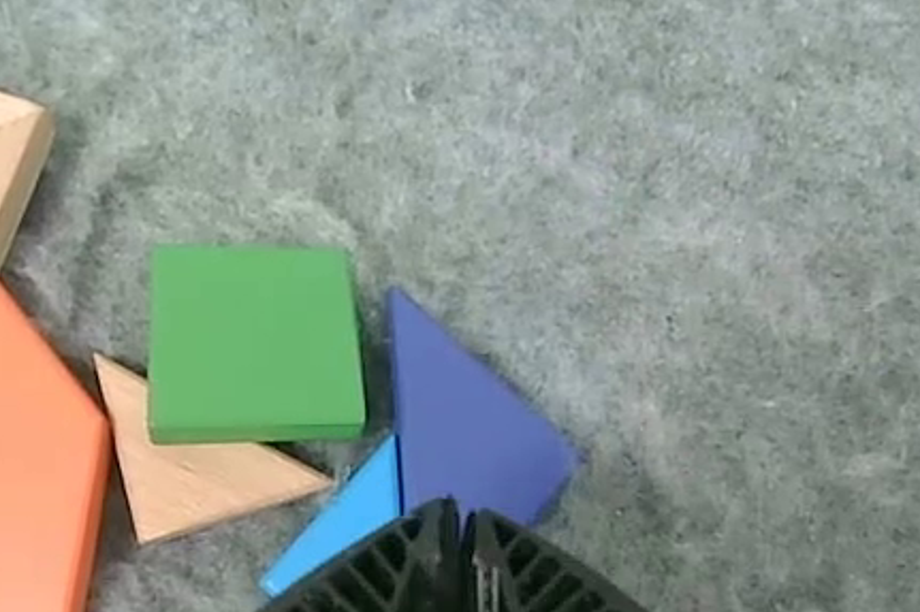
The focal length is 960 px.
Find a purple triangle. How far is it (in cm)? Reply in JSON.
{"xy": [477, 444], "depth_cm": 17.4}
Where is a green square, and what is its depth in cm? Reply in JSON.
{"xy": [252, 352], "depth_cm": 16.5}
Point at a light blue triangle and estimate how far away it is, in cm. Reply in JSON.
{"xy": [368, 502], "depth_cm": 16.8}
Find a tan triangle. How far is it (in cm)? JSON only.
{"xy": [182, 487], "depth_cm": 16.4}
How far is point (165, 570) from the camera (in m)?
0.166
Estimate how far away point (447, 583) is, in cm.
12.4
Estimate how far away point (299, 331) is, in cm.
16.9
